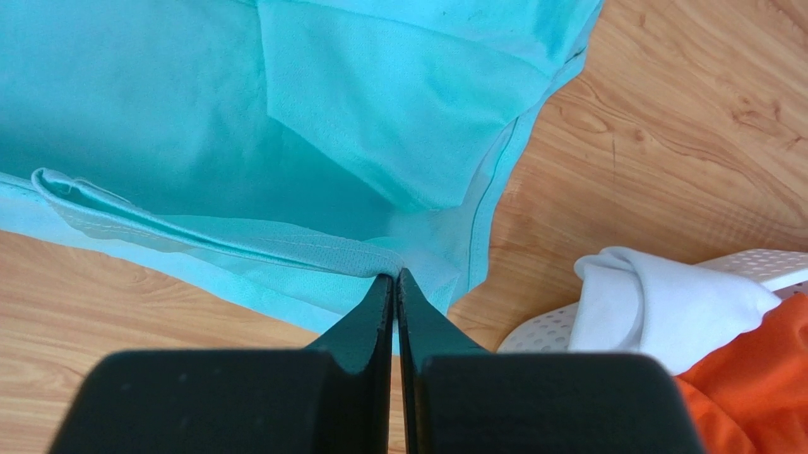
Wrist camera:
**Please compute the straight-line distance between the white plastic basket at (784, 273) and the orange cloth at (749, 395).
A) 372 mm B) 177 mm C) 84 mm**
C

